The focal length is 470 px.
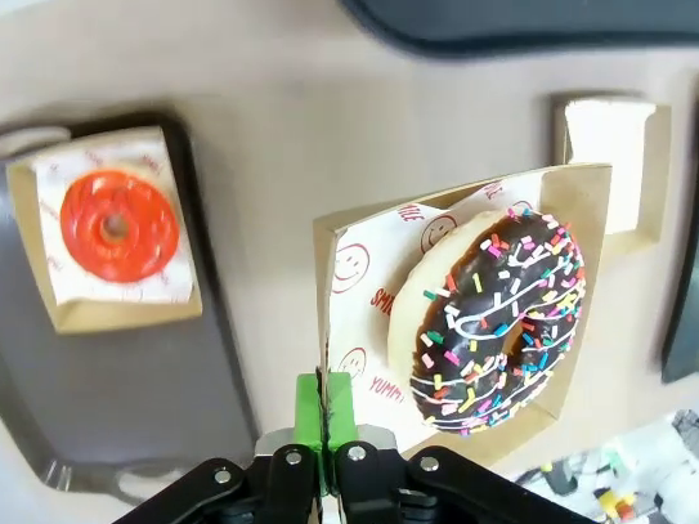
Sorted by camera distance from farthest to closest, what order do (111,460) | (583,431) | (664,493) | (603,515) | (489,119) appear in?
(603,515) > (664,493) > (583,431) > (111,460) > (489,119)

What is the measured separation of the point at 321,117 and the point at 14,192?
241mm

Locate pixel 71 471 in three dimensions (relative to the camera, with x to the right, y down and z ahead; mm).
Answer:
(-323, 247, 438)

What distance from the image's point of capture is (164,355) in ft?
1.28

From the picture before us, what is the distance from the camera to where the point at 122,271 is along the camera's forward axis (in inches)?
12.47

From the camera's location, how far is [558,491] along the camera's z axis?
0.77 meters

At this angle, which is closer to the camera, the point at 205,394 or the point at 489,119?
the point at 489,119

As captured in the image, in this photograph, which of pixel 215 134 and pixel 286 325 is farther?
pixel 286 325

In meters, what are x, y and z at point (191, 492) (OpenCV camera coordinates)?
(-0.033, 0.048, 0.085)

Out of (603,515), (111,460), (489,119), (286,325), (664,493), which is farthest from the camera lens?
(603,515)

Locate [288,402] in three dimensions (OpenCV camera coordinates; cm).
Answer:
(-5.8, 13.5, 43.4)

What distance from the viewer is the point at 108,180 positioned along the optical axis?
0.29 metres

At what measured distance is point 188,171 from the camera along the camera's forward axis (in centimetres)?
32.9

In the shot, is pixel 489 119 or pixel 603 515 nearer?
pixel 489 119

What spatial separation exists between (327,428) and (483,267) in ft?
0.23

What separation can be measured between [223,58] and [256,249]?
5.92 inches

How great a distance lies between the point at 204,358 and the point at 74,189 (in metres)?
0.19

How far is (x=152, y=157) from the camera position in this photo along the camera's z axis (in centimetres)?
29.3

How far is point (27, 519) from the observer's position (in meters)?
0.47

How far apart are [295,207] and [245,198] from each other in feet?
0.13

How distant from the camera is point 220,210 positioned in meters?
0.35

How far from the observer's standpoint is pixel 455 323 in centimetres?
14.1

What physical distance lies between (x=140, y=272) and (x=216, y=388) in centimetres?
14.7
